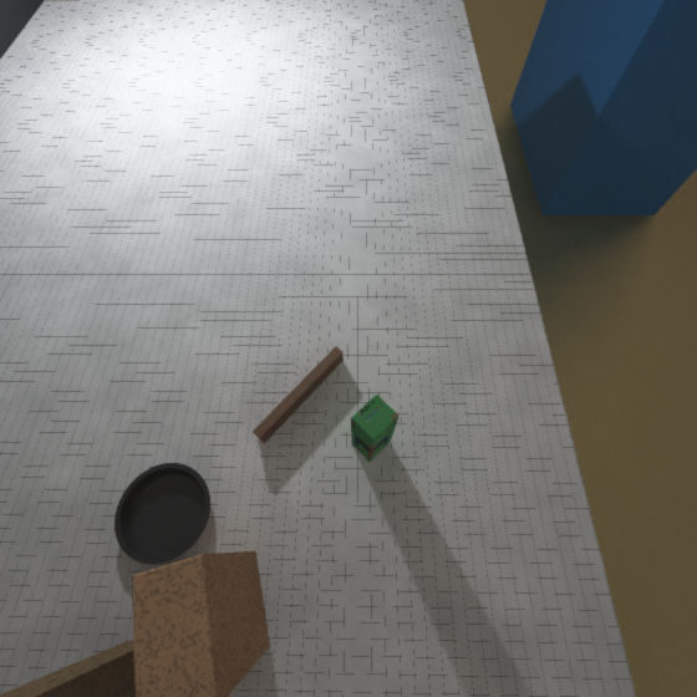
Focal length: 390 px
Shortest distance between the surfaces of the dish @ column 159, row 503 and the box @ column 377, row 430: 14.4 centimetres
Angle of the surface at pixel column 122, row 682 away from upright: 0°
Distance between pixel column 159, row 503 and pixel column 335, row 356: 22.3 centimetres
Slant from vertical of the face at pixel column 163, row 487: 90°
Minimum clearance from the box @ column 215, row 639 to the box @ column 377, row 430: 13.1 centimetres
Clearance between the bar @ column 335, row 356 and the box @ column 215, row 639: 9.8 centimetres
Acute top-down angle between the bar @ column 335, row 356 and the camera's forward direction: 43°
